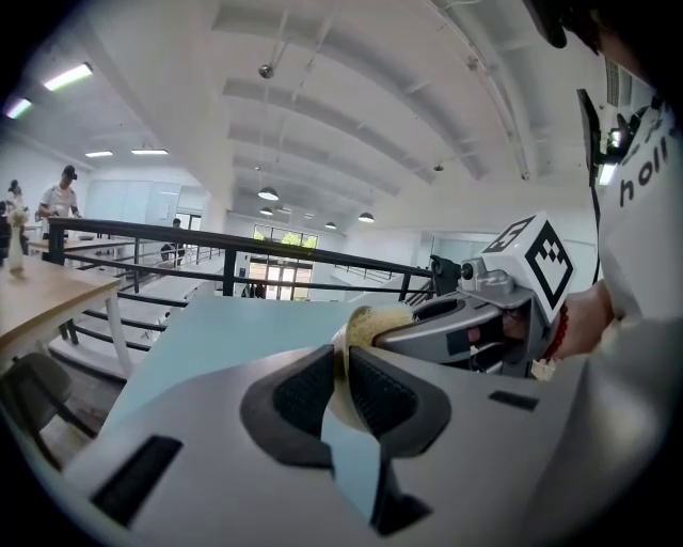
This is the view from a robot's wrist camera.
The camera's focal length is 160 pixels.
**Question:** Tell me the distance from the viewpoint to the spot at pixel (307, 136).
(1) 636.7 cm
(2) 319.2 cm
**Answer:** 2

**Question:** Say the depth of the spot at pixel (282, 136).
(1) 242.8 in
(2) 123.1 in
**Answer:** 2

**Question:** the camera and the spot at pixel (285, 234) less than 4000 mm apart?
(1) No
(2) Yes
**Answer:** 1

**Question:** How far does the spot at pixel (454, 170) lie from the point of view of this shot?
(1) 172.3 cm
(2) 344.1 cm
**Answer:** 2

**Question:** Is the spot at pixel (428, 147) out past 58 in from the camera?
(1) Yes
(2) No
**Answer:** 1

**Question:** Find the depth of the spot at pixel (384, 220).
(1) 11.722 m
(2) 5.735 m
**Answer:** 2

